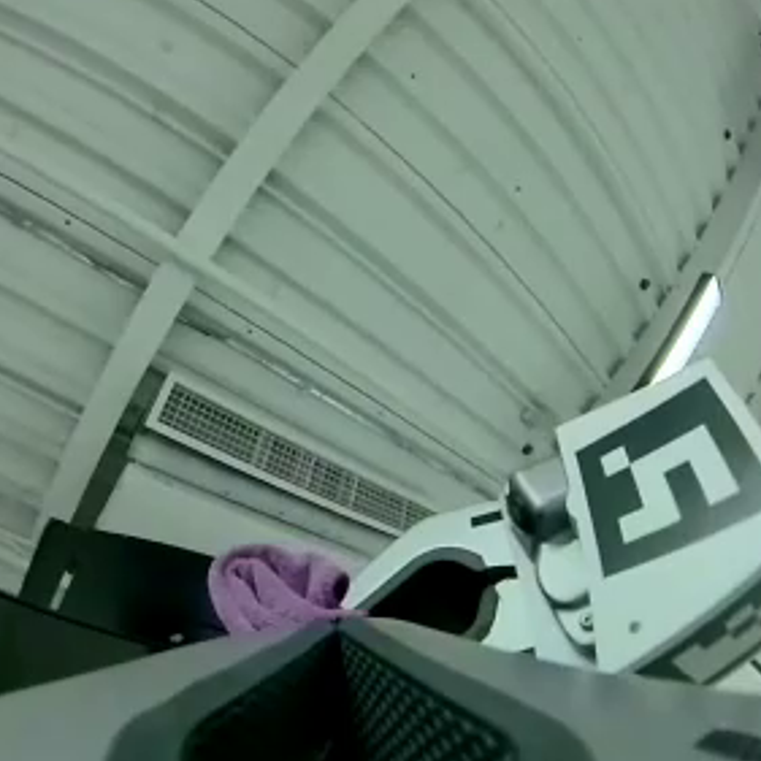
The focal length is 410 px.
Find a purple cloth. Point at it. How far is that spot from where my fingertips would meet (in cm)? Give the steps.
Where the fingertips would meet: pixel (354, 603), depth: about 11.0 cm
Purple cloth: pixel (261, 586), depth: about 14.7 cm
Forward = object depth - fingertip depth = 14.7 - 11.0 = 3.7 cm
Right of the fingertips: about -3.3 cm
Down from the fingertips: about 1.1 cm
Distance = sqrt(forward^2 + right^2 + down^2) = sqrt(3.7^2 + (-3.3)^2 + 1.1^2) = 5.1 cm
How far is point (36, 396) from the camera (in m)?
1.152
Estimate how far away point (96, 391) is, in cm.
99.9
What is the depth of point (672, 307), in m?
1.635
